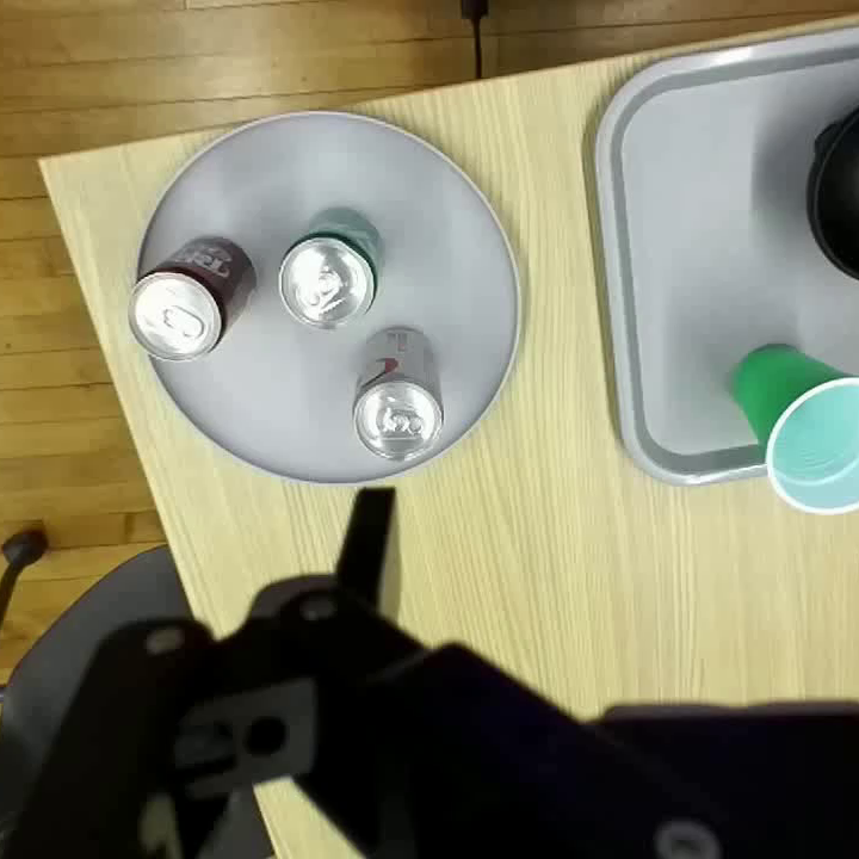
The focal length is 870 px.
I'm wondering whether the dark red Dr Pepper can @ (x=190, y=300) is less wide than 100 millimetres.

Yes.

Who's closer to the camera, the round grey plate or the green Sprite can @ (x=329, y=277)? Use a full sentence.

Looking at the round grey plate and the green Sprite can @ (x=329, y=277), the camera sits closer to the green Sprite can.

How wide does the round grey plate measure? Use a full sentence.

Measured across, the round grey plate comes to 262 millimetres.

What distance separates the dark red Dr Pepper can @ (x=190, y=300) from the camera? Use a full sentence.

The distance from the camera to the dark red Dr Pepper can @ (x=190, y=300) is 500 millimetres.

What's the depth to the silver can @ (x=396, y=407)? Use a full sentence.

The silver can @ (x=396, y=407) appears at a camera distance of 530 millimetres.

